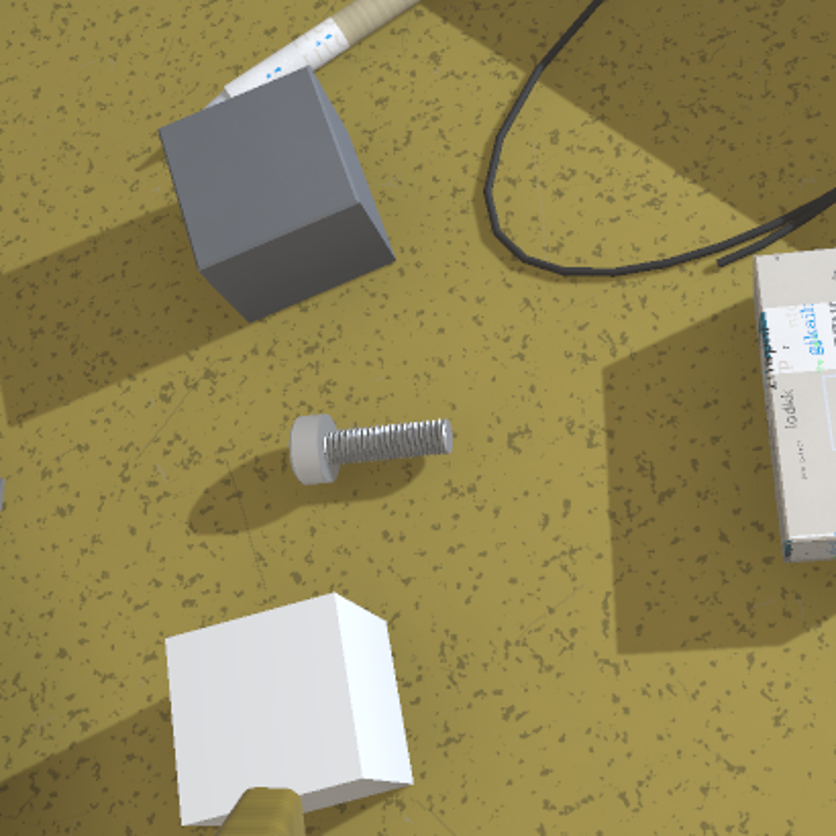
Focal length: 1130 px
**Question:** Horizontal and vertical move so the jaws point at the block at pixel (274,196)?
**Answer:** In the wrist camera view, aligning the jaws with the block at pixel (274,196) takes a move of 118mm left and 11mm up.

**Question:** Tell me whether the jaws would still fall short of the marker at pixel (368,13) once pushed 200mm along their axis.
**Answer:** yes

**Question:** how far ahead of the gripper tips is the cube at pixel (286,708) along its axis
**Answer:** The along-axis distance from the fingertips to the cube at pixel (286,708) works out to 147mm.

